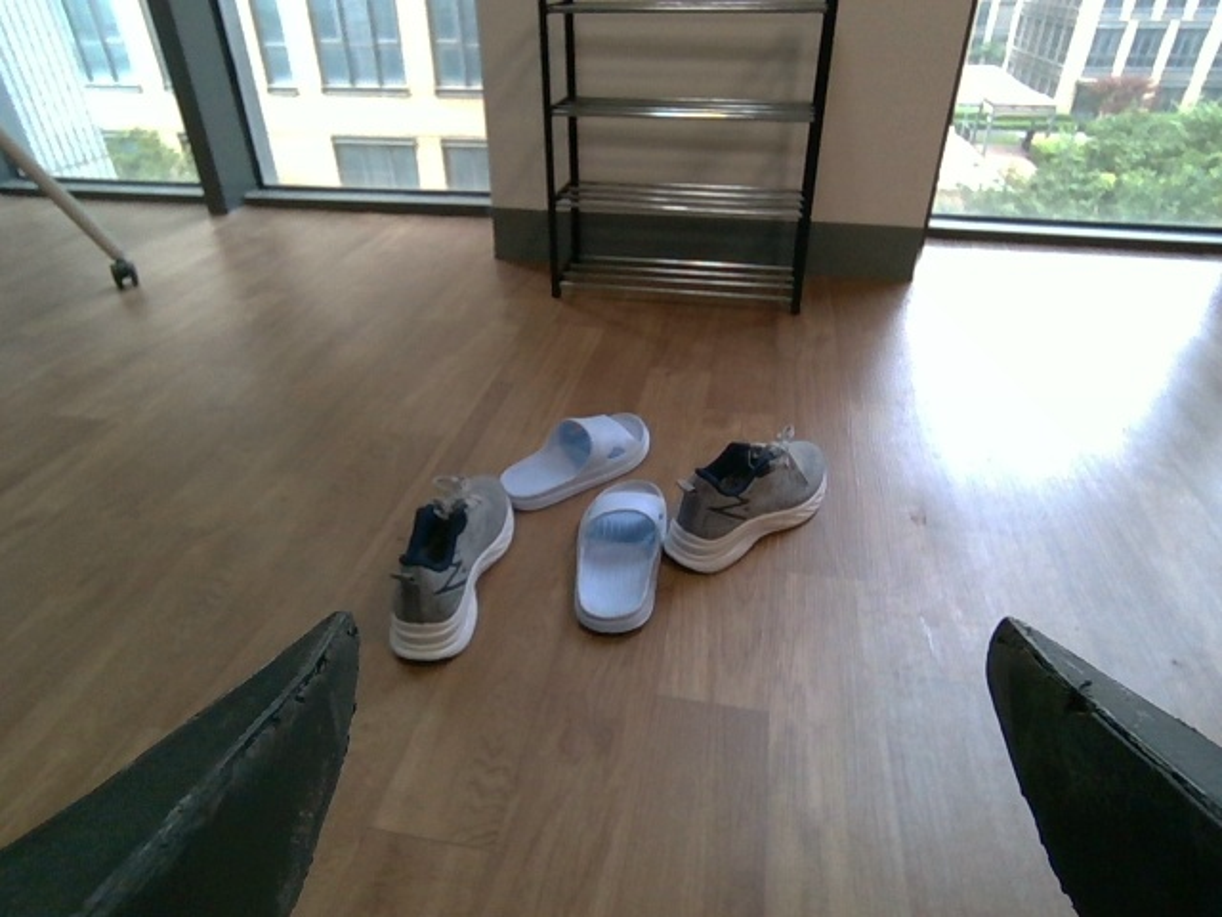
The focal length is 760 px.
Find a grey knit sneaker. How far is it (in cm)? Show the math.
Location: (760, 488)
Edges: (718, 457), (763, 535)
Apparent size = sqrt((763 - 718)**2 + (535 - 457)**2) = 90 px
True size ~ 10.2 cm
Distance = focal length * true size / apparent size = 760 * 10.2 / 90 = 86.1 cm
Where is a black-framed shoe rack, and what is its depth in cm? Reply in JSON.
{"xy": [774, 281], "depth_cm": 162.3}
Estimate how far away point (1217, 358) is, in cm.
135.6
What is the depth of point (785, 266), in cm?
161.7
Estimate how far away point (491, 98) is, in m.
1.518
